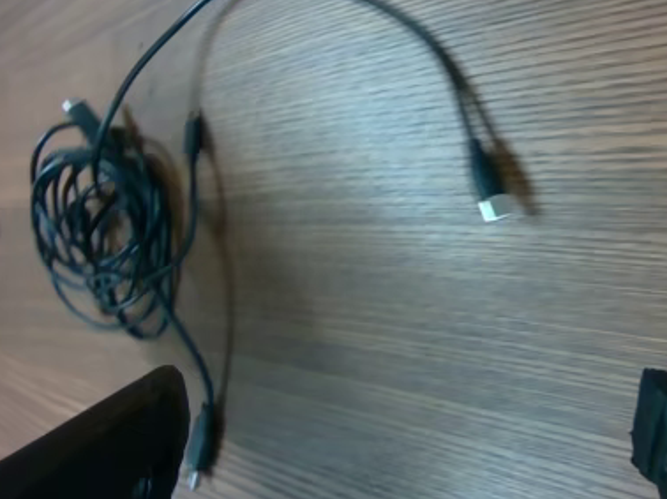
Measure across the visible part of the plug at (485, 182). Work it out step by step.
Real size ≈ 2.6 cm
Edges: (469, 147), (502, 217)
Size in the image = sqrt((502 - 469)^2 + (217 - 147)^2) = 77 px
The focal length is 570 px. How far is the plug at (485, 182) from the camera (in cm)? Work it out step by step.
Distance from the camera = focal length * real size / size in the image = 570 * 2.6 / 77 = 19.2 cm
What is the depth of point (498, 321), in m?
0.196
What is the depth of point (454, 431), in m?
0.208
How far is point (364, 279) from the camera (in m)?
0.230
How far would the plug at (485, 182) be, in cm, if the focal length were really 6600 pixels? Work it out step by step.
Distance from the camera = focal length * real size / size in the image = 6600 * 2.6 / 77 = 222.9 cm
